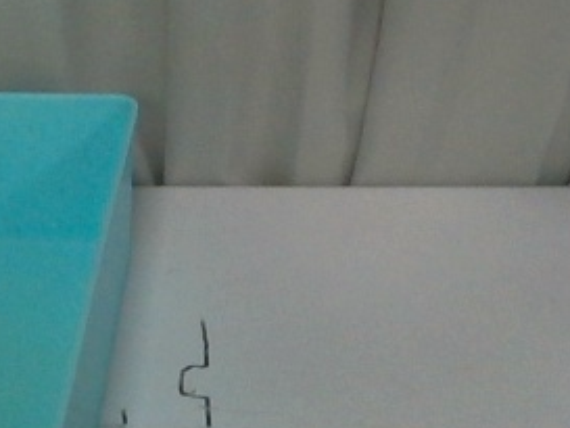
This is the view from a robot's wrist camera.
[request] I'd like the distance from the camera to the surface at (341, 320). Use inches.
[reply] 18.8 inches
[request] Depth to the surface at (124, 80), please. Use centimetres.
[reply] 51.6 centimetres
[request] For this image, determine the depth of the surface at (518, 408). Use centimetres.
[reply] 44.0 centimetres
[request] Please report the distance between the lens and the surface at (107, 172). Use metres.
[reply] 0.480 metres
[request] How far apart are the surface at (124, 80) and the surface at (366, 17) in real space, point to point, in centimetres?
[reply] 15.5 centimetres
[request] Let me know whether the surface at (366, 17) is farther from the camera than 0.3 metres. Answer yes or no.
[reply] Yes
